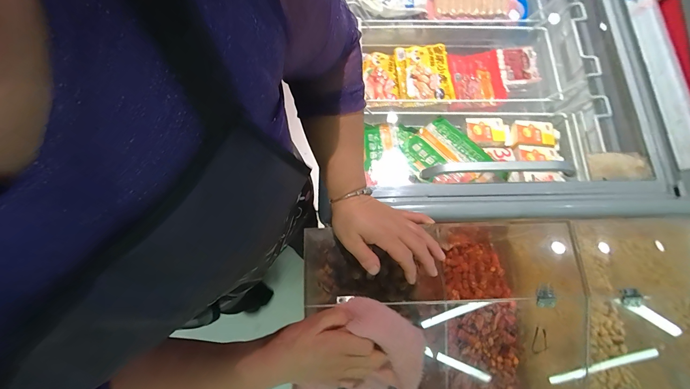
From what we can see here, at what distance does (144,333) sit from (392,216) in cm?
29.7

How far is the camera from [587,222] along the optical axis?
0.57 meters

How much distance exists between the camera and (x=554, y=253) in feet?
1.83

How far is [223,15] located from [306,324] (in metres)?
0.33

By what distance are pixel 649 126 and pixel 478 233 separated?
463 mm

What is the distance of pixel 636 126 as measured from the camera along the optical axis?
2.227ft

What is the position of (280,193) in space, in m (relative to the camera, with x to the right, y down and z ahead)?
(-0.053, -0.001, 0.240)

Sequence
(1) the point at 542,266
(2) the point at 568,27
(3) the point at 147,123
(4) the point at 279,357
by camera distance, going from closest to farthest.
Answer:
(3) the point at 147,123 → (4) the point at 279,357 → (1) the point at 542,266 → (2) the point at 568,27

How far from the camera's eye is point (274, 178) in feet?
0.76

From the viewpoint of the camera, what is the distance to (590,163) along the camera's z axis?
636 millimetres

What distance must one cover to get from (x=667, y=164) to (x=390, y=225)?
26.79 inches

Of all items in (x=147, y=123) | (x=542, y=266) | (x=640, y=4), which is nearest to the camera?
(x=147, y=123)

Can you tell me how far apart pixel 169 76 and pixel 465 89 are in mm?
964

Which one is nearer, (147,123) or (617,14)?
(147,123)

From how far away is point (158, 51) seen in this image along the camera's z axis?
0.15m

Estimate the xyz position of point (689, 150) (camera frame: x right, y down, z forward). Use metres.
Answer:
(0.703, -0.091, 0.598)

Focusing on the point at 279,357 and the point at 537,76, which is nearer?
the point at 279,357

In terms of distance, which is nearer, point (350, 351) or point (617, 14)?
point (350, 351)

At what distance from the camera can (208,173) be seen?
0.19m

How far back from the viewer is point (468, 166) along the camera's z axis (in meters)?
0.61

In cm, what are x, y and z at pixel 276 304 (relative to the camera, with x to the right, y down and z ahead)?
(-28.8, 46.2, 123.1)

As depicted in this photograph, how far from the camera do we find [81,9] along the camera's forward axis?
128 mm

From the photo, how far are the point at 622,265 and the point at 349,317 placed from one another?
0.63 m
